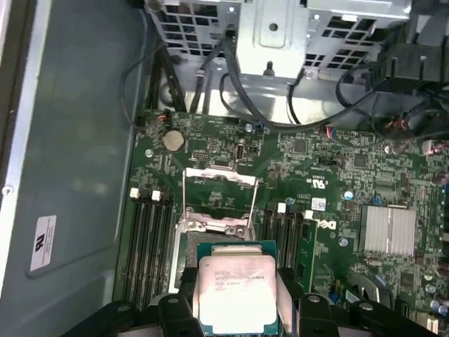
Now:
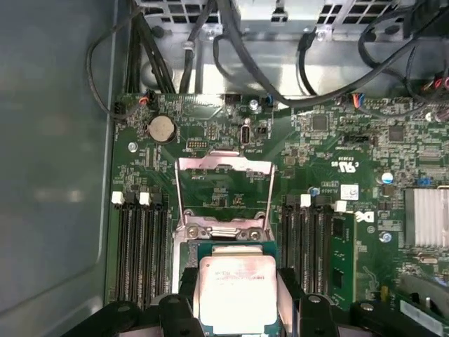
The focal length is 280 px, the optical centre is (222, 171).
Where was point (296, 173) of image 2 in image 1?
[278, 185]
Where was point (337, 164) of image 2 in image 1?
[311, 181]
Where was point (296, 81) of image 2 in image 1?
[285, 109]
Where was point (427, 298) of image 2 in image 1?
[362, 288]
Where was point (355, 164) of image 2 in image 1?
[325, 182]
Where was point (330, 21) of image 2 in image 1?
[316, 64]
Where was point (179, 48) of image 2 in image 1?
[193, 73]
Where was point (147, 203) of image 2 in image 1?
[158, 199]
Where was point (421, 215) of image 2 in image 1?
[372, 227]
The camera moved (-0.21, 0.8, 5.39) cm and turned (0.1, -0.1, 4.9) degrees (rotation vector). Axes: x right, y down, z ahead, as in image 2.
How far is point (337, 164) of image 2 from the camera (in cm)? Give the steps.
Same point in image 1: (311, 181)
Lens distortion: small
Corrected for the turn = (311, 181) rotated by (-0.1, 0.1, -4.9) degrees = (312, 174)
Disparity in x = 312 − 337 = -25 px
Pixels from centre = 312 − 222 = 90 px
Depth = (focal length × move right − pixels from centre × move ahead) ÷ disparity = (280 × (-0.21) − 90 × 5.39) ÷ (-25) = (-58.8 − 485.1) ÷ (-25) = -543.9 ÷ (-25) = 21.8 cm
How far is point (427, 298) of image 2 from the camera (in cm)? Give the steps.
Same point in image 1: (362, 288)
Lens distortion: small
Corrected for the turn = (362, 288) rotated by (-0.1, 0.1, -4.9) degrees = (372, 276)
Disparity in x = 372 − 427 = -55 px
Pixels from centre = 372 − 222 = 150 px
Depth = (focal length × move right − pixels from centre × move ahead) ÷ disparity = (280 × (-0.21) − 150 × 5.39) ÷ (-55) = (-58.8 − 808.5) ÷ (-55) = -867.3 ÷ (-55) = 15.8 cm
